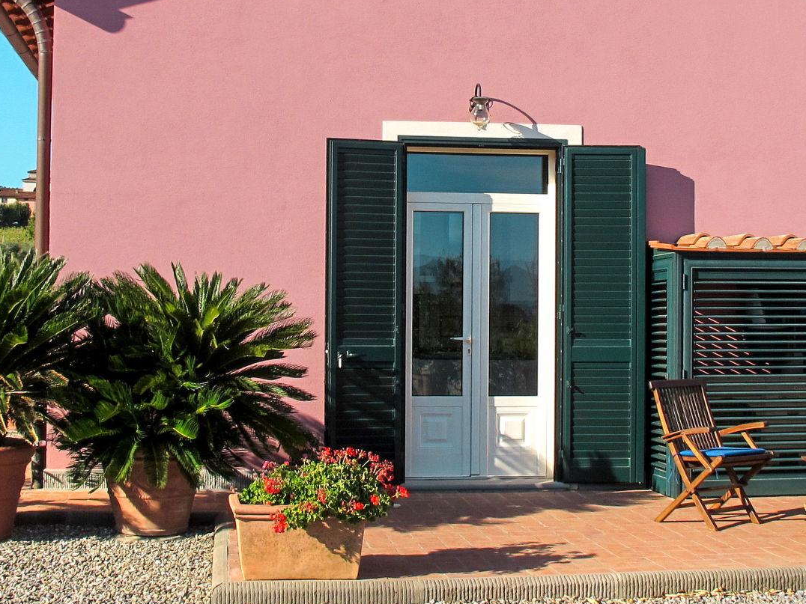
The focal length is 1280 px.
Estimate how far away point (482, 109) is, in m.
8.84
